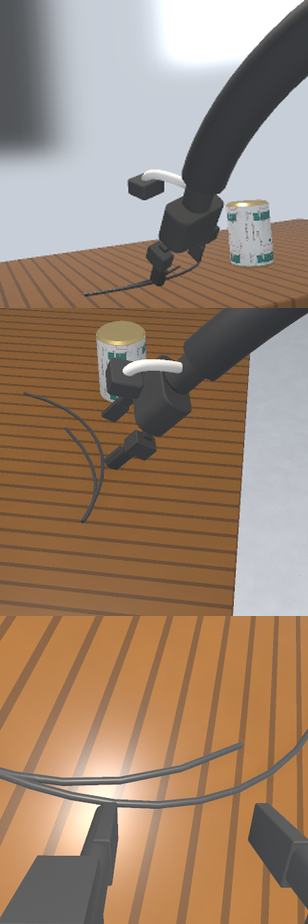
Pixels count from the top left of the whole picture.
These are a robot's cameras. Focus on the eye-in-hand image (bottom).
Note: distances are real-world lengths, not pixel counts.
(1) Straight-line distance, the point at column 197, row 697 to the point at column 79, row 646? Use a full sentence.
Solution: The actual distance between the point at column 197, row 697 and the point at column 79, row 646 is close to 9.8 cm.
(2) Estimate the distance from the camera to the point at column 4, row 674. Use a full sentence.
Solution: The camera sees the point at column 4, row 674 at a depth of 14.7 cm.
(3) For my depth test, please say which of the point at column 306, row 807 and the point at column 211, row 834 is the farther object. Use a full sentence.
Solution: Of the two, the point at column 306, row 807 and the point at column 211, row 834, the farther is the point at column 306, row 807.
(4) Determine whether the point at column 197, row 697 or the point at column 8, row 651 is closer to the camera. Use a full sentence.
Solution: Of the point at column 8, row 651 and the point at column 197, row 697, the one nearer the lens is the point at column 8, row 651.
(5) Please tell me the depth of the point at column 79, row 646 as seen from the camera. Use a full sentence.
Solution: Relative to the camera, the point at column 79, row 646 sits at a depth of 17.3 cm.
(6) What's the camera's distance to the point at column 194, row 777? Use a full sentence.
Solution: From where the picture was taken, the point at column 194, row 777 is about 16.7 cm away.
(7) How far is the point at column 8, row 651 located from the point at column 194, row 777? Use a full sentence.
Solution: The point at column 194, row 777 lies at a distance from the point at column 8, row 651 of about 15.3 cm.
